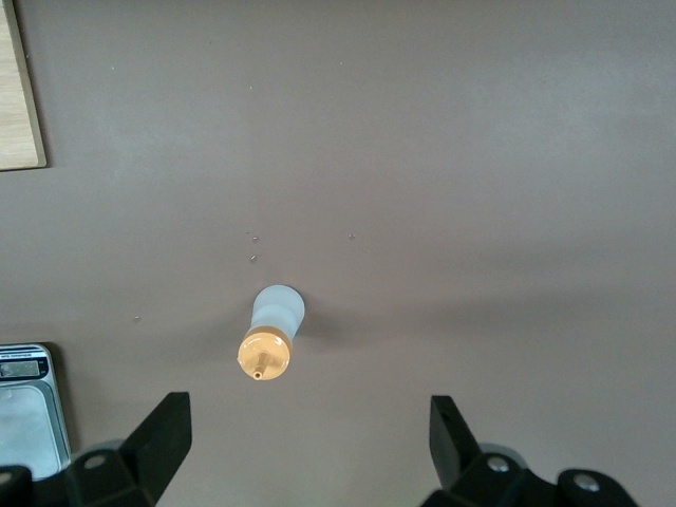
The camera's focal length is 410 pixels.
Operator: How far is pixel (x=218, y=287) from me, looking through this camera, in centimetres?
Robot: 56.7 centimetres
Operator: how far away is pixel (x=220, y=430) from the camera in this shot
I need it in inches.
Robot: 23.9 inches
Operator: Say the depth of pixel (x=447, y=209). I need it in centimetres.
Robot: 55.0 centimetres
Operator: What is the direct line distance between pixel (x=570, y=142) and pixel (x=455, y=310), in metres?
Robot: 0.271 metres
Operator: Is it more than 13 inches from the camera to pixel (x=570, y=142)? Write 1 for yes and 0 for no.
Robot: 1
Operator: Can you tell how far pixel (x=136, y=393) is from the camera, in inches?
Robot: 23.4 inches
